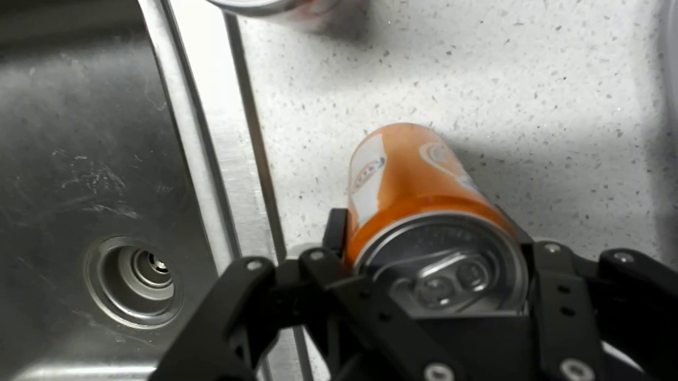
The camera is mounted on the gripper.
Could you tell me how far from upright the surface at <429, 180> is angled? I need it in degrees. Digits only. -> 7
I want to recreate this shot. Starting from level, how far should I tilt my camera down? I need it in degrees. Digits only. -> 70
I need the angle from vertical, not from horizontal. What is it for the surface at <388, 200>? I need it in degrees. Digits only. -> 9
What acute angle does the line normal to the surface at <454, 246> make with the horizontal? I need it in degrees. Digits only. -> 86
